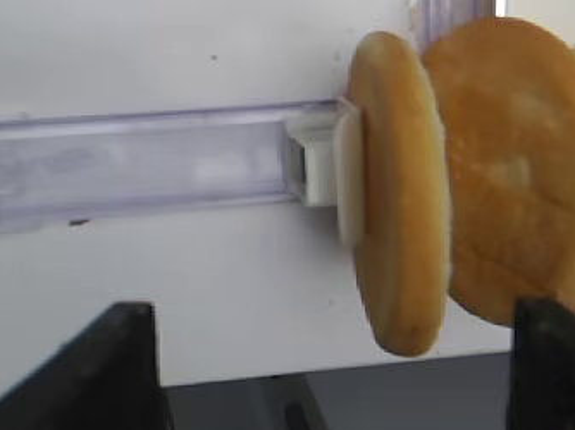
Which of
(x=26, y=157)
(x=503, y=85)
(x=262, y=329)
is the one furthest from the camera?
(x=262, y=329)

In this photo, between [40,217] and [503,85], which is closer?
[503,85]

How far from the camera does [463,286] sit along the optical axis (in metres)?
0.265

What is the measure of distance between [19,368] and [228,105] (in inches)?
4.61

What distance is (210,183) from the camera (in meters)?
0.294

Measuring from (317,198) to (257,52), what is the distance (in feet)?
0.205

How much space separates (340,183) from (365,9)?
0.242 ft

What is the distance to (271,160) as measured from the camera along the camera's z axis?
0.967 ft

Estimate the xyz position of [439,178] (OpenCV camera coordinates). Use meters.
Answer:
(0.037, -0.009, 0.202)

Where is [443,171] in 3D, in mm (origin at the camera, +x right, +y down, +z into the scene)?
(38, -11, 203)

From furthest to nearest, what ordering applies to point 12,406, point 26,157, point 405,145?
point 26,157 > point 405,145 > point 12,406

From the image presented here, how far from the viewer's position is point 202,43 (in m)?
0.282

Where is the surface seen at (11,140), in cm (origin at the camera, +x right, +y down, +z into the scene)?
(-9.1, -2.5, 28.3)

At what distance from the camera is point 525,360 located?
0.114 meters

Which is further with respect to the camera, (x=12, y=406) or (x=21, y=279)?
(x=21, y=279)

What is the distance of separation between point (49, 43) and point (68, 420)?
20.9 cm

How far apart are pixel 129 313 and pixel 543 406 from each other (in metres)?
0.054

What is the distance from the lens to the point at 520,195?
9.24 inches

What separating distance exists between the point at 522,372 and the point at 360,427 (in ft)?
1.610

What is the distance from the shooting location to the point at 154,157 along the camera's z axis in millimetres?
290

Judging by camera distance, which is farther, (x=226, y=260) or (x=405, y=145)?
(x=226, y=260)

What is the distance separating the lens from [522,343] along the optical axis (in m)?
0.116

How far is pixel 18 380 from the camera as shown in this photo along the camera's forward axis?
0.305 metres
